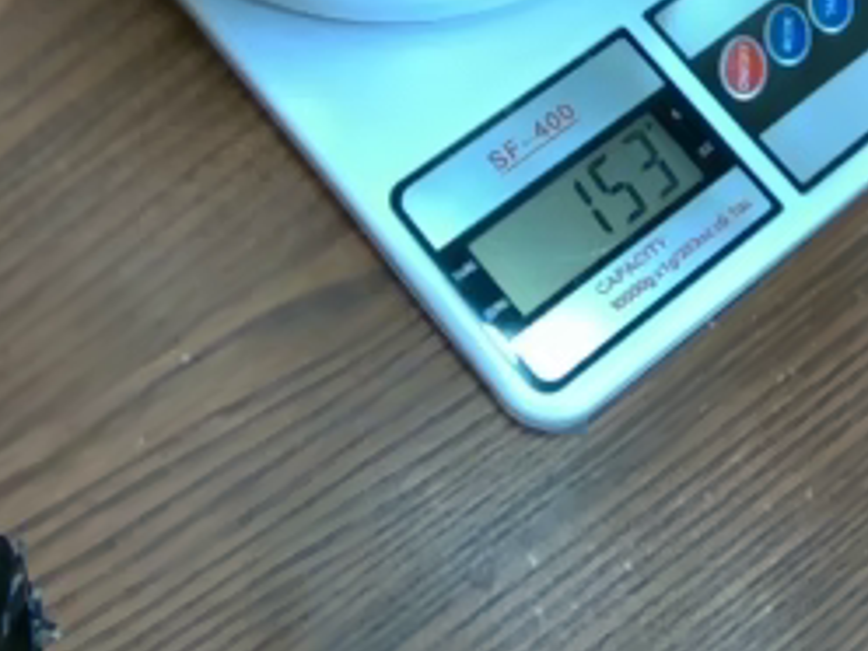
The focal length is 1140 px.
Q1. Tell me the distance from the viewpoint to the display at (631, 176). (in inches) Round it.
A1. Roughly 10 inches

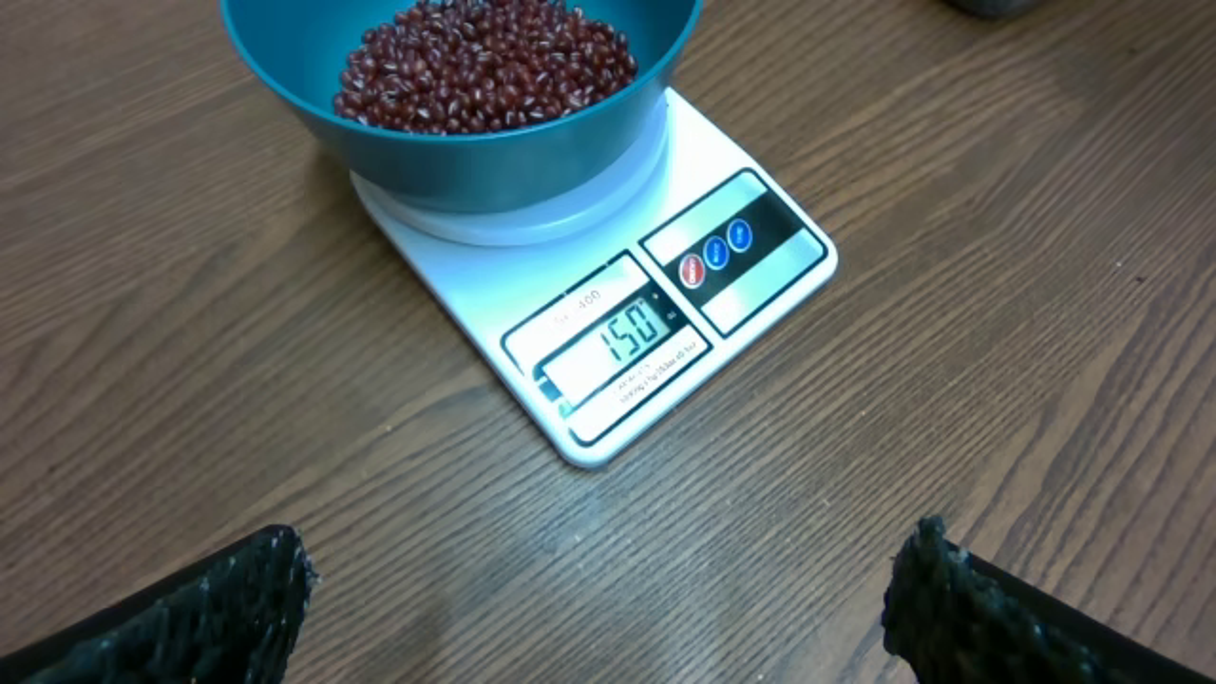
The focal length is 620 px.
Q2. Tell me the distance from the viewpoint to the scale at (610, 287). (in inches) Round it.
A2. Roughly 10 inches

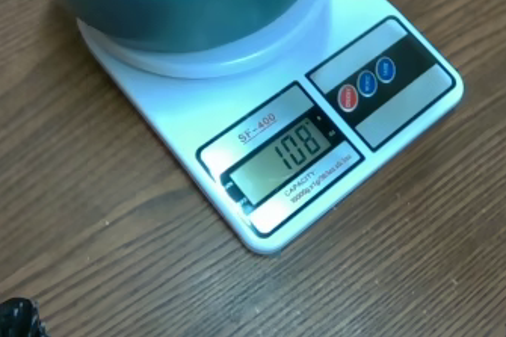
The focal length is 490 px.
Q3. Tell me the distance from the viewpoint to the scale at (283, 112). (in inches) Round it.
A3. Roughly 10 inches

